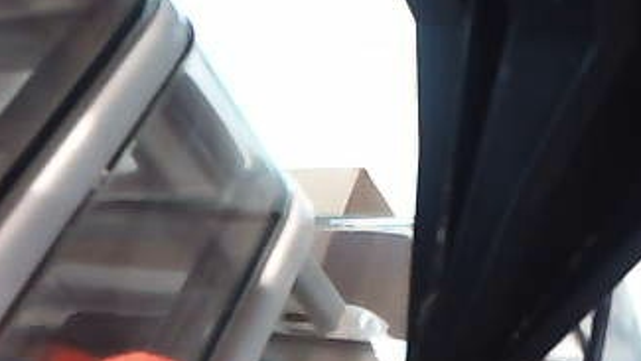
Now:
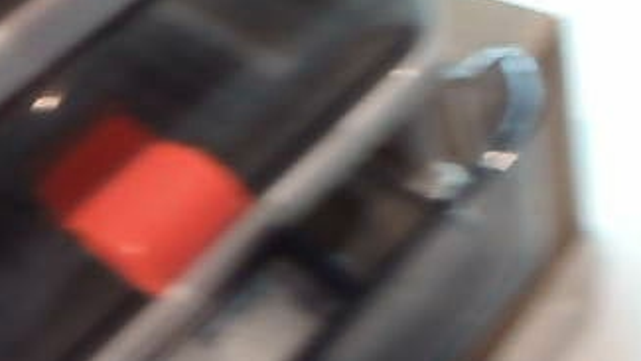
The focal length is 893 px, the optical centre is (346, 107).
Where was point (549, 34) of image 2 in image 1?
[364, 180]
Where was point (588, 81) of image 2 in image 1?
hidden
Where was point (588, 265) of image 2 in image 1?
out of view
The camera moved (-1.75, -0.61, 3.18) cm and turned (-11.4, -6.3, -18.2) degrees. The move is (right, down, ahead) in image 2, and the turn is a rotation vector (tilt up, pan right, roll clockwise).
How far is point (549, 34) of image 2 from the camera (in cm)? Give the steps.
In image 1: (364, 180)
Lens distortion: small
With the camera's turn undone = (364, 180) rotated by (11.4, 6.3, 18.2) degrees = (466, 22)
Disparity in x = 466 - 549 = -83 px
Pixels from centre = 466 - 346 = 120 px
Depth = (focal length * move right - pixels from centre * move ahead) / disparity = (893 * (-1.75) - 120 * 3.18) / (-83) = (-1562.75 - 381.6) / (-83) = -1944.35 / (-83) = 23.4 cm
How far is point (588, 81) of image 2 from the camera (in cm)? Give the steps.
In image 1: hidden, so can't triangulate
Depth by eye: about 33.6 cm
